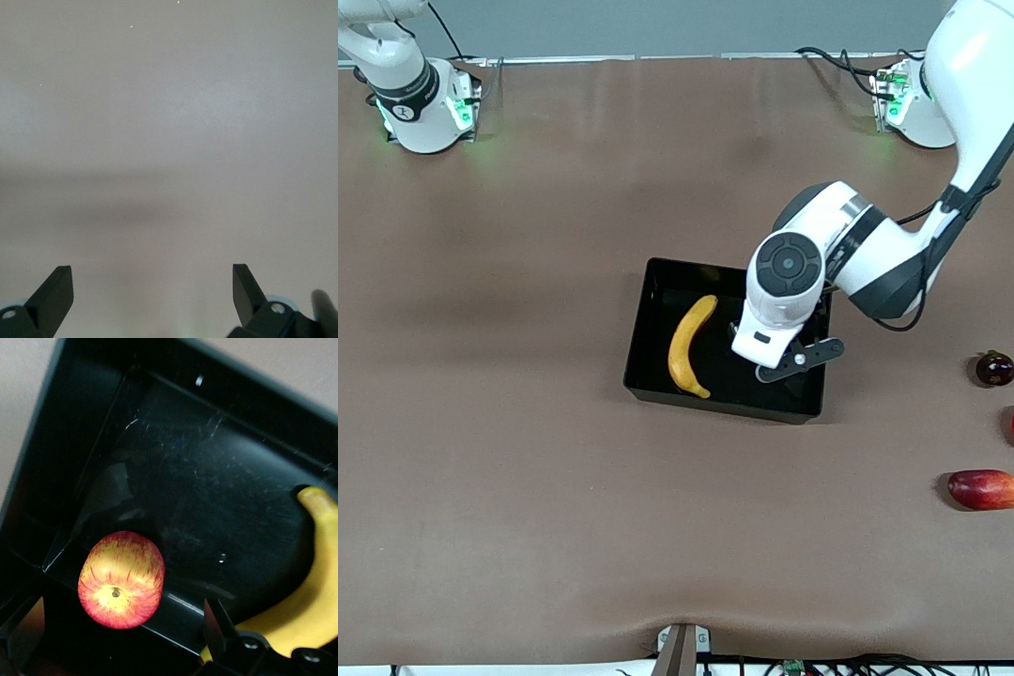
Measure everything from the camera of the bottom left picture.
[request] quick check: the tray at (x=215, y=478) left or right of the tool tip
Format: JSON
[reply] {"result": "right"}
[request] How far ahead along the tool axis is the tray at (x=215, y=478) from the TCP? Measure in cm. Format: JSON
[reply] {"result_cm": 7.6}
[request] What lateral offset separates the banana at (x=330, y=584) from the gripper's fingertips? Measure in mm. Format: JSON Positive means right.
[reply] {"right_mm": 155}
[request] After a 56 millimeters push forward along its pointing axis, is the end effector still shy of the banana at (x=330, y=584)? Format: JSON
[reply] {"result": false}
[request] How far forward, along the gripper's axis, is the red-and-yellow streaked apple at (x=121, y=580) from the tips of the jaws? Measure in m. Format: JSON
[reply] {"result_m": 0.034}
